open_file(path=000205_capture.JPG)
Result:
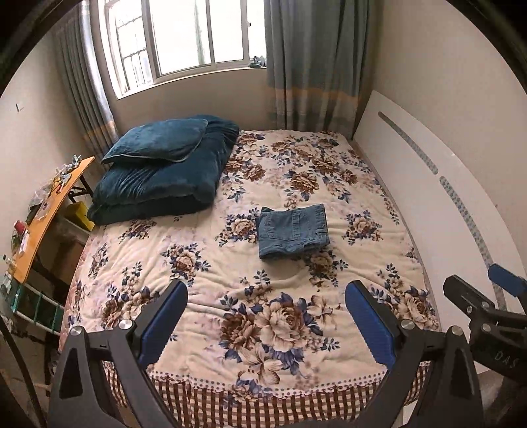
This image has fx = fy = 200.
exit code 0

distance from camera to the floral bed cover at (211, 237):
843 mm.
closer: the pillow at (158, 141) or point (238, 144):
The pillow at (158, 141).
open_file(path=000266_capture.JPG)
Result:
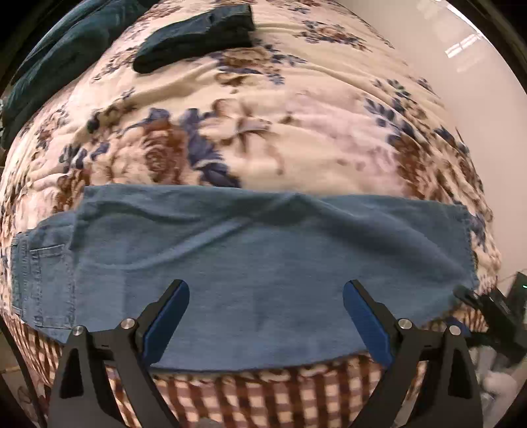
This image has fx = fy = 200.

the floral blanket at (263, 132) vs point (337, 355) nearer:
Point (337, 355).
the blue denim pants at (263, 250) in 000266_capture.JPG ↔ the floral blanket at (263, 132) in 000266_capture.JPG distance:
146 mm.
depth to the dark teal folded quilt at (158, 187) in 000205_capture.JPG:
827 mm.
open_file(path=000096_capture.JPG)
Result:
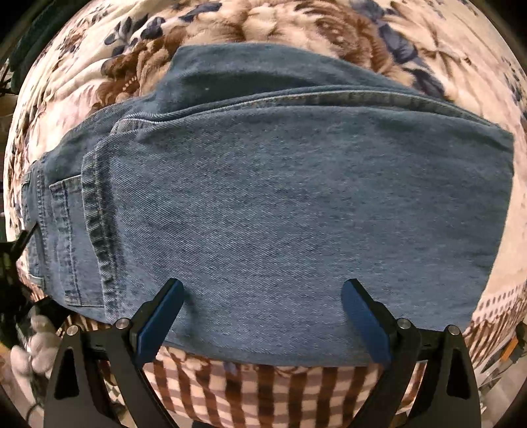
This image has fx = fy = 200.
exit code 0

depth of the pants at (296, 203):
112 mm.
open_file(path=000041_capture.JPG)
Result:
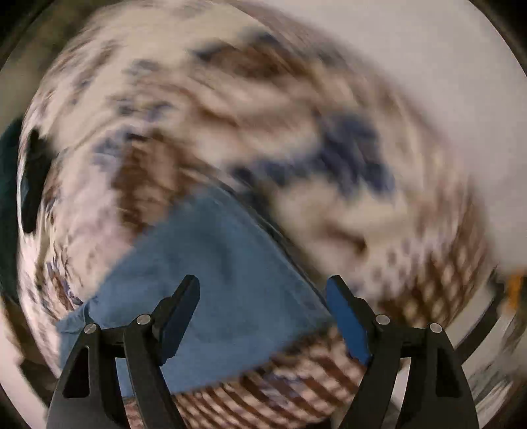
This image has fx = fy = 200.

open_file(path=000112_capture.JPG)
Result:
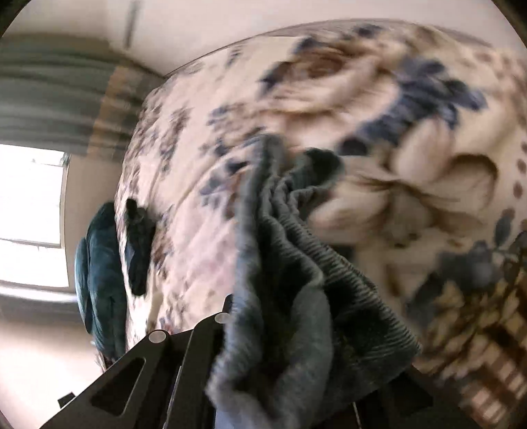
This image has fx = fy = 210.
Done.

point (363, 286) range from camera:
68 mm.
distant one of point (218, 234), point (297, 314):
Point (218, 234).
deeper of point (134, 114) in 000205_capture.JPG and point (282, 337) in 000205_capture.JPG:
Point (134, 114) in 000205_capture.JPG.
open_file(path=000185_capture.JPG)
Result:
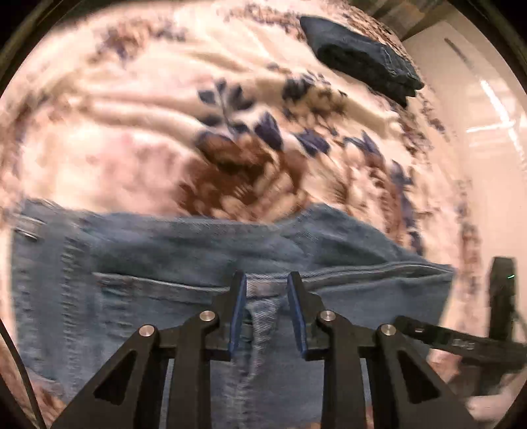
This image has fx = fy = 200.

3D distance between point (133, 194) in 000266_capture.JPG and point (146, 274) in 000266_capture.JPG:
94 mm.
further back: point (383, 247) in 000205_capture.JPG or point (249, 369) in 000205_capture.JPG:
Point (383, 247) in 000205_capture.JPG.
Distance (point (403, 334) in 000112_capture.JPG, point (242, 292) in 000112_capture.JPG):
62 mm.
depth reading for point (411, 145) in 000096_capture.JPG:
99 mm.
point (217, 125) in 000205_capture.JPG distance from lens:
1220 mm.
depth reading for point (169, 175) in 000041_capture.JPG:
214 mm.
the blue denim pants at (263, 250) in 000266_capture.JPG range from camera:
200 mm.
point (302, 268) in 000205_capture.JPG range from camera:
732 mm.
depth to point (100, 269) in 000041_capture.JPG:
239 mm.
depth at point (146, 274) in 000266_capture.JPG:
191 mm.
